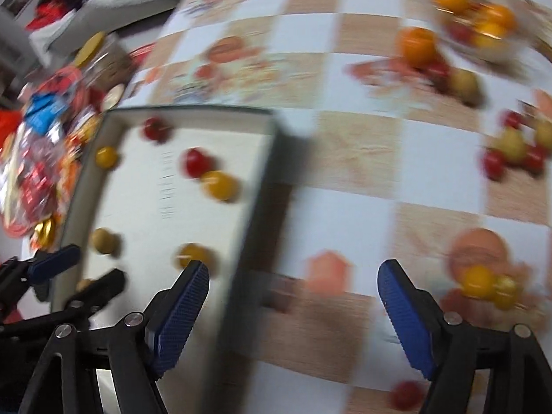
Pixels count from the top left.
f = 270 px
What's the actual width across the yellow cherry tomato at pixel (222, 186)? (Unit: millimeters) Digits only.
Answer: 19
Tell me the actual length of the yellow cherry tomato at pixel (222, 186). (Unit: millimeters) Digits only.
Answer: 28
